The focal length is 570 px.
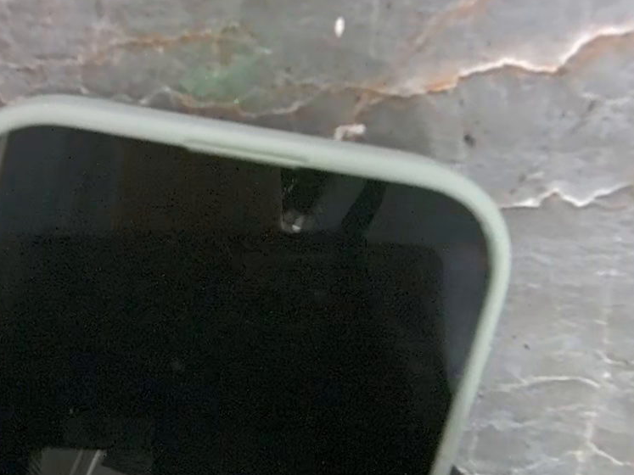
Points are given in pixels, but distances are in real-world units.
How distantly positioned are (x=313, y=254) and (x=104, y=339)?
0.103ft

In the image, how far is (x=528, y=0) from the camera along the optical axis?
0.295 ft

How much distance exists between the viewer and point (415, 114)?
0.297 feet

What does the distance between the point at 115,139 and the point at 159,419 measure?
3.9 cm

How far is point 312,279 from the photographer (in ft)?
0.269

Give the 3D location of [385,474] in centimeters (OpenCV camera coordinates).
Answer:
(0.8, 3.2, 9.1)

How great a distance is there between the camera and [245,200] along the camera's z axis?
0.253 ft

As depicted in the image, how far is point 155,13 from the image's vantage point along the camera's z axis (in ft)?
0.239

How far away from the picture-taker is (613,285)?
0.113m

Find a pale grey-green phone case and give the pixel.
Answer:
(210, 131)

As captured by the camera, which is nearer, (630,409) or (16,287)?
(16,287)

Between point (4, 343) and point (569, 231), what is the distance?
0.090 meters

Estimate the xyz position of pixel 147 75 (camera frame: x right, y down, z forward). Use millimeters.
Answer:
(-24, -21, 75)

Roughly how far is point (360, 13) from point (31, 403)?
0.230ft

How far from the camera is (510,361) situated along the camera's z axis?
11.2cm

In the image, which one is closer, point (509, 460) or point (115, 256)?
point (115, 256)

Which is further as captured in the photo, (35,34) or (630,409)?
(630,409)

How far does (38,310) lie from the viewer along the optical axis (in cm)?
7.3
